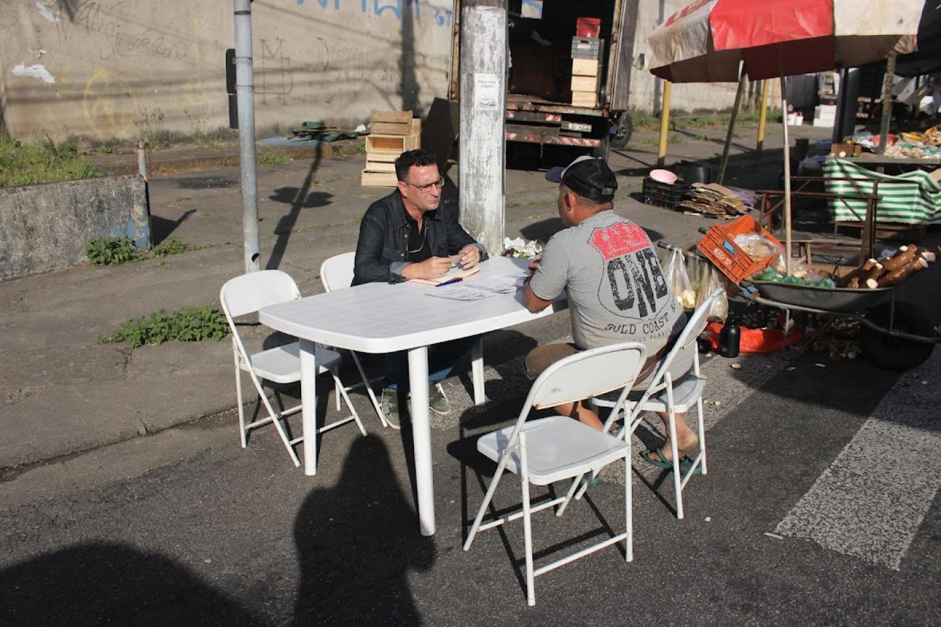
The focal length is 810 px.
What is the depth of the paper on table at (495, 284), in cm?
418.0
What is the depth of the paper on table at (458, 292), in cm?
397.9
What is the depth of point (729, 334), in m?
5.668
